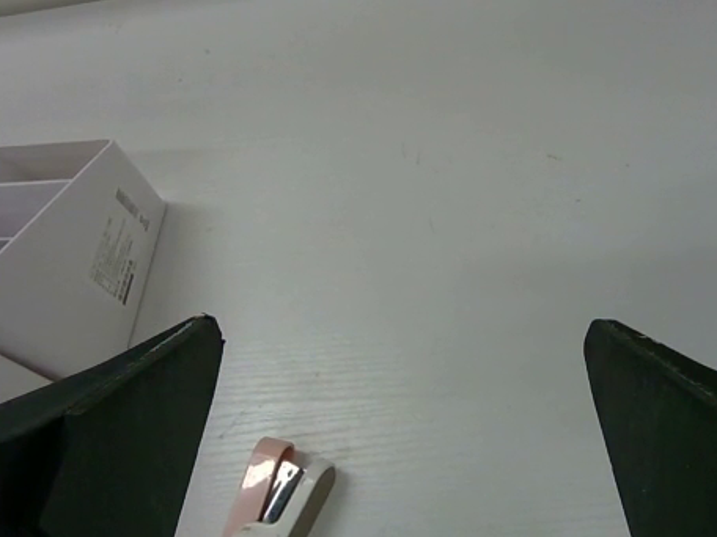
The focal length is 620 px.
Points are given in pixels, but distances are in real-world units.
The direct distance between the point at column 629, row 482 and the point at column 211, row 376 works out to 0.094 m.
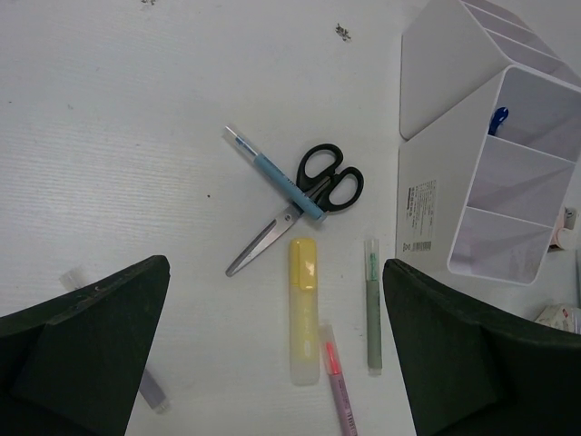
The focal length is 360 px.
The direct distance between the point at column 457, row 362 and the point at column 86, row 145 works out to 0.294 m.
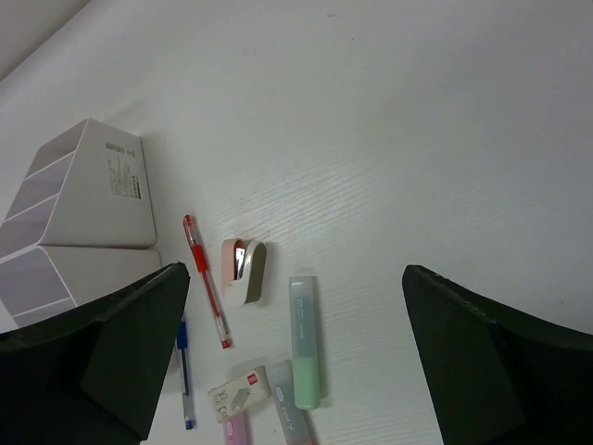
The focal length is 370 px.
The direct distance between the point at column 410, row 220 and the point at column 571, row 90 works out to 0.151 m.
